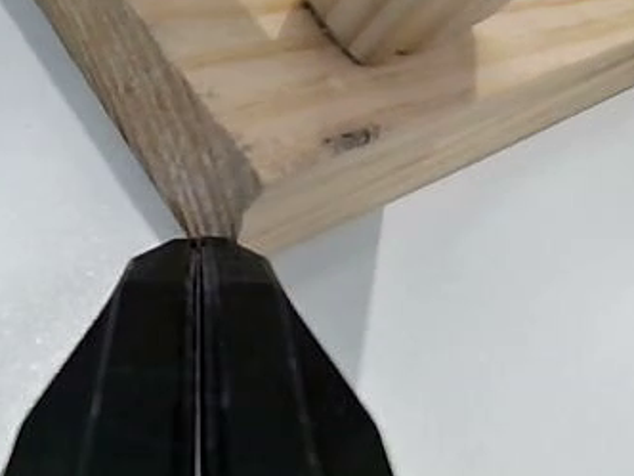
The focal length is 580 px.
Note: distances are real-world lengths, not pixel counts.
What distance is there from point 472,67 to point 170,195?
0.211ft

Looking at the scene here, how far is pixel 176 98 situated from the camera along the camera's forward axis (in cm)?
9.1

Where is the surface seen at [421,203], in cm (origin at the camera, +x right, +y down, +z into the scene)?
(2.4, -0.8, 14.5)

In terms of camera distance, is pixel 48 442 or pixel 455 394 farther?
pixel 455 394

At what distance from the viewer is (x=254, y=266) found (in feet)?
0.261

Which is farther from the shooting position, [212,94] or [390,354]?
[390,354]

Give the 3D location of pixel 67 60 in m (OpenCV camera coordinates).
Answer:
(-0.054, -0.039, 0.119)

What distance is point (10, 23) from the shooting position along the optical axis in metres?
0.118

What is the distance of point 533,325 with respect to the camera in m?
0.140

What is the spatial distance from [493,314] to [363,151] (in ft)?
0.188

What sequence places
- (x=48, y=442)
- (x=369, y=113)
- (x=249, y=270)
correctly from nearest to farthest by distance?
1. (x=48, y=442)
2. (x=249, y=270)
3. (x=369, y=113)

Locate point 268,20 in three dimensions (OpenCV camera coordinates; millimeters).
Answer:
(-9, -39, 103)

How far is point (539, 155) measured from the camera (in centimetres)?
18.0

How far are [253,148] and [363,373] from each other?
5.0cm

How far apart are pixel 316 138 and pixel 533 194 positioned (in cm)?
9.5

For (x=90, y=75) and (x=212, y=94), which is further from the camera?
(x=90, y=75)

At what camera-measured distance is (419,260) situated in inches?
5.26

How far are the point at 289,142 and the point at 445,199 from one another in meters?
0.070

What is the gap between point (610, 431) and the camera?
13.4 centimetres

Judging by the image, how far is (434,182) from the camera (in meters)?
0.151

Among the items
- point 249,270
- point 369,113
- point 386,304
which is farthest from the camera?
point 386,304

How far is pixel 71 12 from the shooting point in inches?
4.37

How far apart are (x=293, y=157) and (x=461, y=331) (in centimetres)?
6.2
